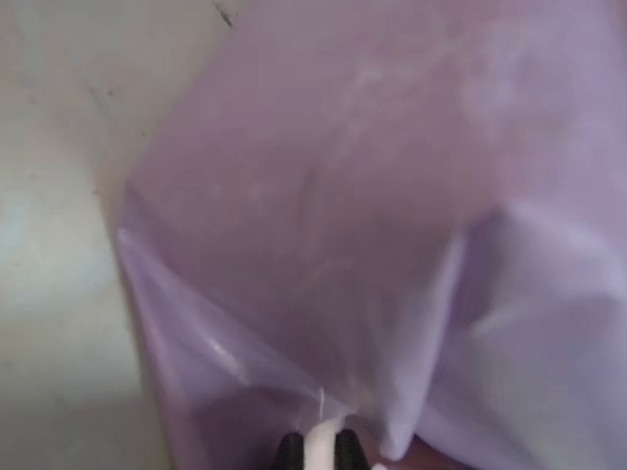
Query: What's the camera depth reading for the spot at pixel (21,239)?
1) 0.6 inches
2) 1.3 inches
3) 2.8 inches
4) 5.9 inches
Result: 3) 2.8 inches
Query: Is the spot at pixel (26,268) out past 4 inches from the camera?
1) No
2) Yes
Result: 1) No
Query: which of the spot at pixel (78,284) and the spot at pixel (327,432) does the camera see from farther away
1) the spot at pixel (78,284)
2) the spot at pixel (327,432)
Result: 2) the spot at pixel (327,432)
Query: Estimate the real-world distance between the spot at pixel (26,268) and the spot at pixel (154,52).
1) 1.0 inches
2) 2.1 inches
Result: 2) 2.1 inches
